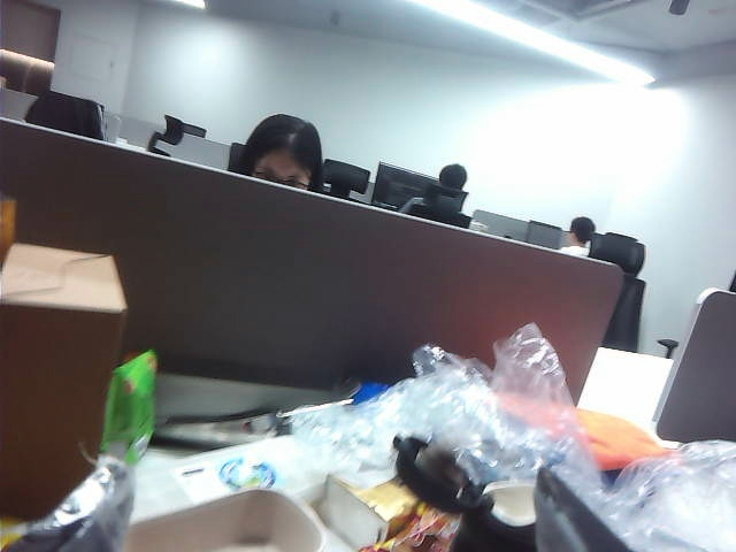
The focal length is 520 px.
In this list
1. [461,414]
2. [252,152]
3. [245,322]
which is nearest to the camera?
[461,414]

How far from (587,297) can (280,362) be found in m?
0.545

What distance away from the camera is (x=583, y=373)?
3.186 ft

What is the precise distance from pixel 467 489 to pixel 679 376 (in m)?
0.880

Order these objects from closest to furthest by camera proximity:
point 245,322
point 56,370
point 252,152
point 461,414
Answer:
point 56,370
point 461,414
point 245,322
point 252,152

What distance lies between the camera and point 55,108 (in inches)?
102.30

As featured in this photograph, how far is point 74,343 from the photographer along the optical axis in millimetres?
419

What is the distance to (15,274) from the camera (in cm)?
45.1

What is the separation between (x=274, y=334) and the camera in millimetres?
793

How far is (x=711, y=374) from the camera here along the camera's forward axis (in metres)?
1.034

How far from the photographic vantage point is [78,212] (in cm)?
67.5

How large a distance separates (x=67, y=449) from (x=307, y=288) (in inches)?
15.84

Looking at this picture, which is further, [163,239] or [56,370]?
[163,239]

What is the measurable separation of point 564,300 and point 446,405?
0.399 meters

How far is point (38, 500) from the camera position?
43.6 cm

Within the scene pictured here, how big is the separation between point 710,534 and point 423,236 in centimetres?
52.7

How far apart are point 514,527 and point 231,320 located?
0.541 meters

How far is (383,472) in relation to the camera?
0.624m

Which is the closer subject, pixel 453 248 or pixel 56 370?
pixel 56 370

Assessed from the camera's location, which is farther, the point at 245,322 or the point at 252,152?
the point at 252,152

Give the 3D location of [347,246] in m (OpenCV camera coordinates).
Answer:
(-0.045, -0.046, 0.787)

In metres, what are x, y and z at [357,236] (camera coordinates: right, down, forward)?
(-0.031, -0.062, 0.786)

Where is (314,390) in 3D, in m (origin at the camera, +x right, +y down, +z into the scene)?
(-0.098, 0.174, 0.805)
